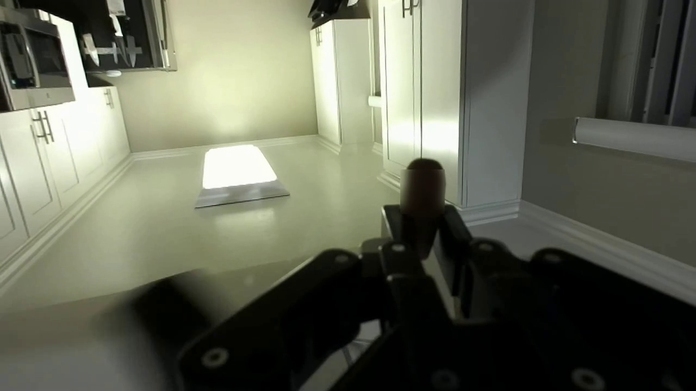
### So how far is the point at [364, 32] from the point at [509, 182]?
A: 144cm
B: 96cm
C: 63cm
D: 217cm
D: 217cm

### does the point at [364, 32] exceed 500cm in distance from the camera
A: Yes
B: No
B: No

### Tell me the depth offset from the point at [602, 51] to the point at [271, 56].
A: 388cm
B: 254cm
B: 254cm

